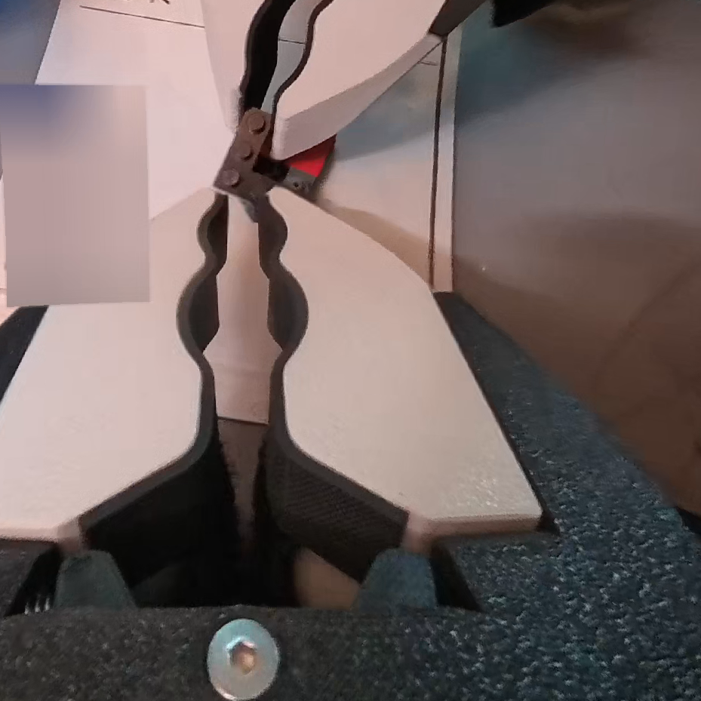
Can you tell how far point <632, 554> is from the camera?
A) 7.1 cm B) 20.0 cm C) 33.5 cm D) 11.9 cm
A
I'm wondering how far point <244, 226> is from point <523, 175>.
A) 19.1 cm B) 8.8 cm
B
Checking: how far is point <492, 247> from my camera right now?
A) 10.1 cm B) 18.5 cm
B
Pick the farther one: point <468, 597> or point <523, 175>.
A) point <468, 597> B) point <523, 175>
B
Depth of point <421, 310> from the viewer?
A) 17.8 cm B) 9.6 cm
B
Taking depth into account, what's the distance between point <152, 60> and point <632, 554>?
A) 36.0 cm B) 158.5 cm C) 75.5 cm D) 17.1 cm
D
